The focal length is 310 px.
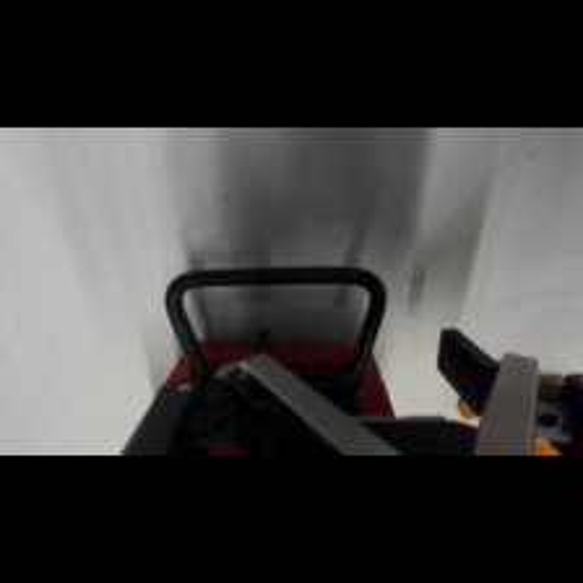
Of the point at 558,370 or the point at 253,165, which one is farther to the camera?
the point at 558,370

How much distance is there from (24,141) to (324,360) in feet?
0.65

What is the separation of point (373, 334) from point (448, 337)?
3.4cm

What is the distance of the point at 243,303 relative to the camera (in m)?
0.20

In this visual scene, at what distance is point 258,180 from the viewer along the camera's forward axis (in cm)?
16.9

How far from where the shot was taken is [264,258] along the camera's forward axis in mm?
186

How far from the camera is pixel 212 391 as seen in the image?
10.7cm

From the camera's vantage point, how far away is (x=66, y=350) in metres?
0.22

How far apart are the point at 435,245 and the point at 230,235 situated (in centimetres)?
11.9

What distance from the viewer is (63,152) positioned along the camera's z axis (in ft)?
0.54

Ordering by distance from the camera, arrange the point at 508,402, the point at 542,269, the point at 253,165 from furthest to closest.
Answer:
the point at 542,269 > the point at 253,165 > the point at 508,402

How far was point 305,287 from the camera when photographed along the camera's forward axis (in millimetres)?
194

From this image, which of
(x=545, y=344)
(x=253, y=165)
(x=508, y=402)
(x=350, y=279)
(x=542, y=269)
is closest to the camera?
(x=508, y=402)

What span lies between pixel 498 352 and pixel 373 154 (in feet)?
0.51

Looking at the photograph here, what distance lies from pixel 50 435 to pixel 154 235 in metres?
0.20

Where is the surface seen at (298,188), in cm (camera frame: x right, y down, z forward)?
(0.3, -5.8, 17.0)

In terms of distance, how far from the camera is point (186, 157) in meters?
0.17

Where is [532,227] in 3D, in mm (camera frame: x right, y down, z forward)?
(134, -38, 176)

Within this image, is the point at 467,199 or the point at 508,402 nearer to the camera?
the point at 508,402

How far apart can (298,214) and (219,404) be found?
11.2 cm

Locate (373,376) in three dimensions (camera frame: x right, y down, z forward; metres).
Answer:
(0.044, 0.044, 0.173)

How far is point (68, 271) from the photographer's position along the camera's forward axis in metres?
0.19

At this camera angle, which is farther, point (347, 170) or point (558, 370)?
point (558, 370)
